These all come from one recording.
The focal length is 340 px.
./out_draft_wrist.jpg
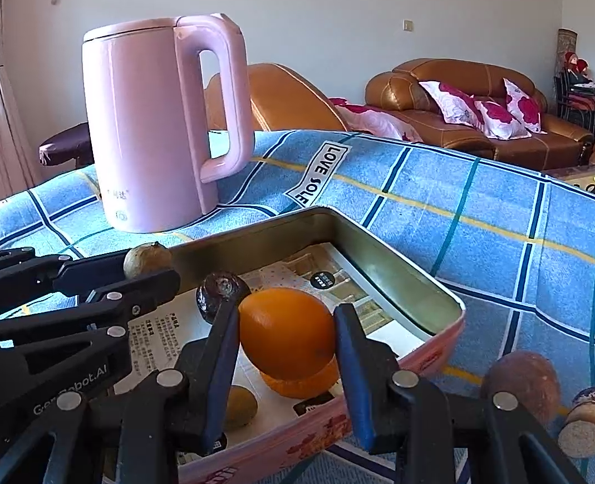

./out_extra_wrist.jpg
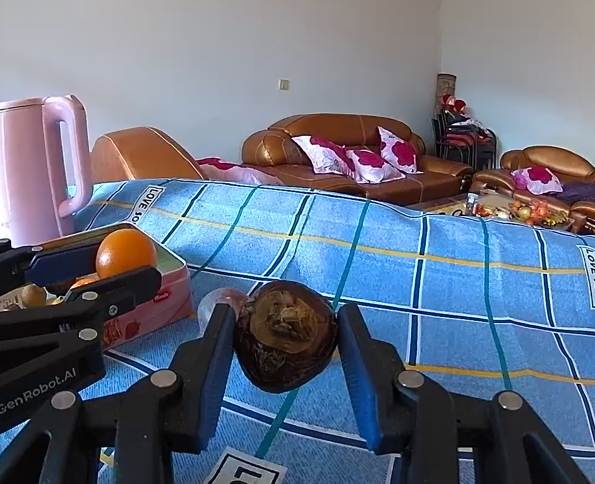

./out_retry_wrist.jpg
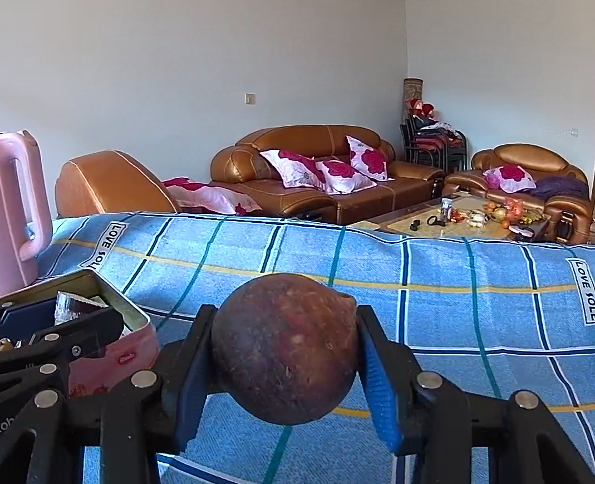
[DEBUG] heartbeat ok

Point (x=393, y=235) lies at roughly 40 cm from the camera.
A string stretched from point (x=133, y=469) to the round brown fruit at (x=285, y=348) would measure 5 cm.
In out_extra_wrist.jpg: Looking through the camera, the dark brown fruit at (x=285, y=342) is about 11 cm away.
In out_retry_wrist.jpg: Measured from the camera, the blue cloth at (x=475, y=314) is 31 cm away.
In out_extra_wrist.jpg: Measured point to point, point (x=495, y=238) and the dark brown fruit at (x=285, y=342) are 34 cm apart.
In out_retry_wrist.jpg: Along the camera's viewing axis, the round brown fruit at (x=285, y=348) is 9 cm out.
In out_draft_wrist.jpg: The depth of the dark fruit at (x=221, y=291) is 22 cm.
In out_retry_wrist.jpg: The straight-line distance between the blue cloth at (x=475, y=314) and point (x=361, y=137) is 317 cm.
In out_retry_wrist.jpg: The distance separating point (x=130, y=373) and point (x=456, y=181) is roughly 334 cm.
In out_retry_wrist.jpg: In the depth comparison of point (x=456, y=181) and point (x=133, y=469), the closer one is point (x=133, y=469).
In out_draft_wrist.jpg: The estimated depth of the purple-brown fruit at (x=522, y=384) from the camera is 13 cm.
